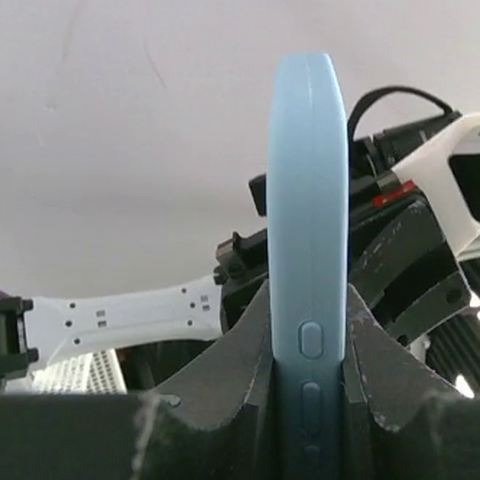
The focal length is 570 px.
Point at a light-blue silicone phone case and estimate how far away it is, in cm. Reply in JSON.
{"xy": [308, 146], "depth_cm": 8.9}
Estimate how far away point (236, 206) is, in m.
0.871
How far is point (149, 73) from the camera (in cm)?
72.6
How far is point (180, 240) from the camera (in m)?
0.882
